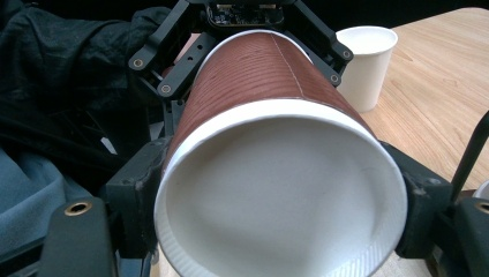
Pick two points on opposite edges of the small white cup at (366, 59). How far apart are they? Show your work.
Physical size ≈ 10.7 cm
Opposite edges: (366, 27), (366, 111)
Apparent size = 111 - 27 = 84 px
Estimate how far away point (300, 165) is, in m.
0.064
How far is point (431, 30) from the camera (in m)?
0.445
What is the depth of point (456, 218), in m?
0.061
